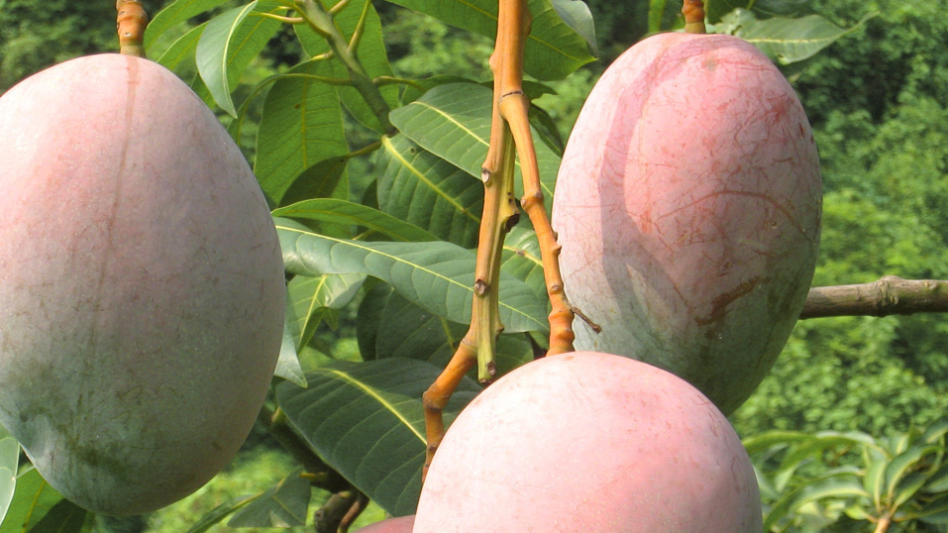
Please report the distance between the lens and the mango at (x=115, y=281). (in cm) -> Looks like 36.8 cm.
